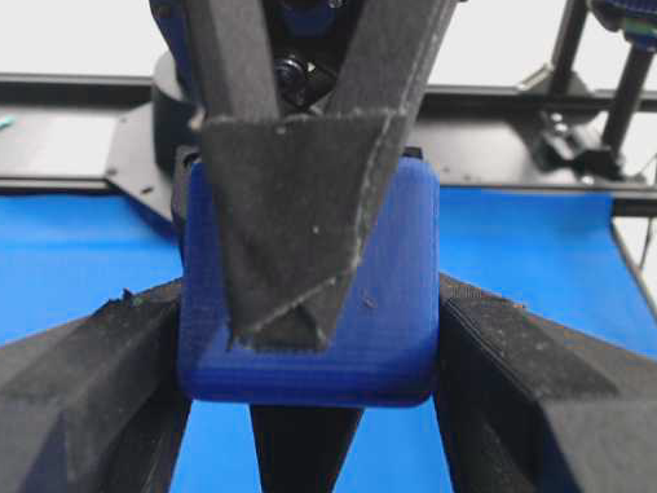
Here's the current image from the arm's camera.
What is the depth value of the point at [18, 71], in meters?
0.741 meters
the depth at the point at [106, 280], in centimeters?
56.9 centimeters
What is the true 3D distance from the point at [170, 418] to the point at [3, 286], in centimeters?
45.8 centimeters
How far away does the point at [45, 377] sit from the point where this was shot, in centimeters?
10.0 centimeters
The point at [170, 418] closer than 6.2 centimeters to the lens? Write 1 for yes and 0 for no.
0
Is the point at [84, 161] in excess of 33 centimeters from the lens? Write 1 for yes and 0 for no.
1
